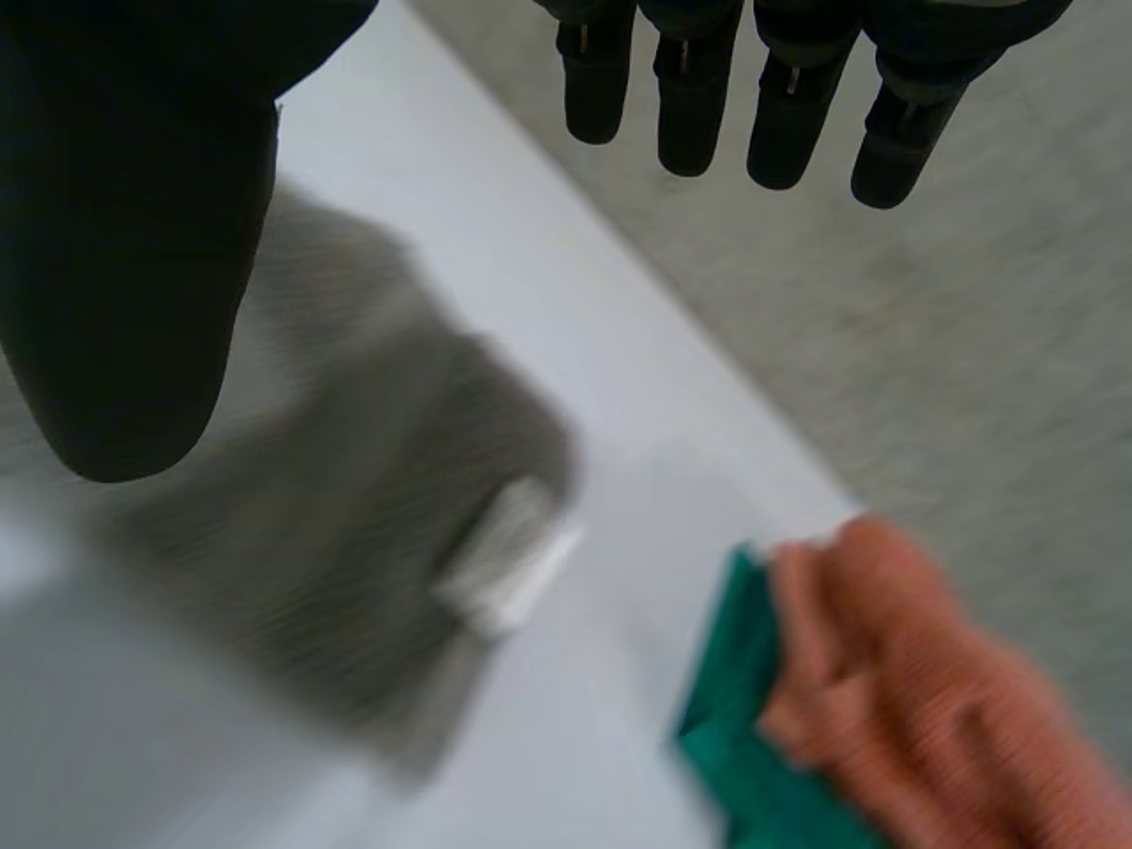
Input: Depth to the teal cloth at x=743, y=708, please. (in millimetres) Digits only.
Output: 285
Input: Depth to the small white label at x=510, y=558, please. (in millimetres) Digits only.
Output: 300
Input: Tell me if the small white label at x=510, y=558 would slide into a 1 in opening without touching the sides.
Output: No
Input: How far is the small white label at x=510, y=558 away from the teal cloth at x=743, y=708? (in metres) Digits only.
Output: 0.115
